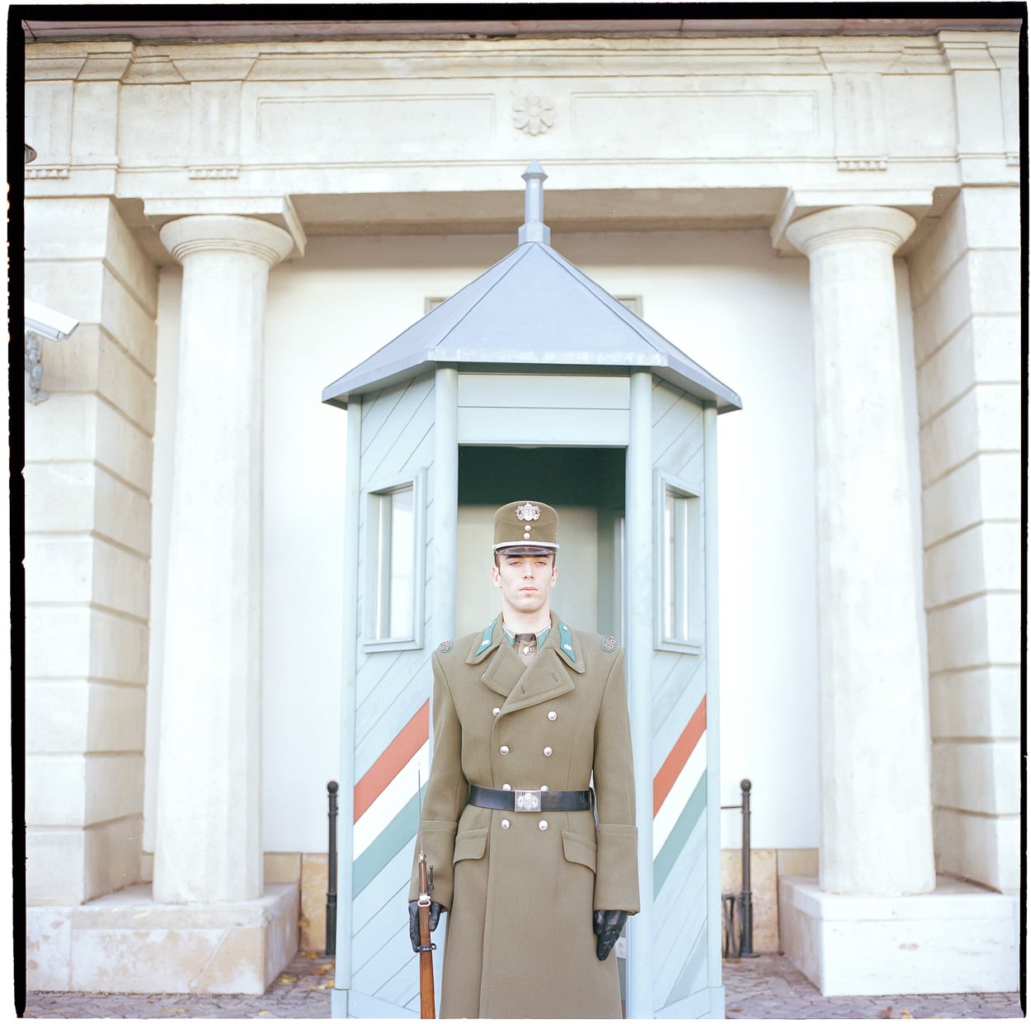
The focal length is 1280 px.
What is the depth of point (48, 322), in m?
6.730
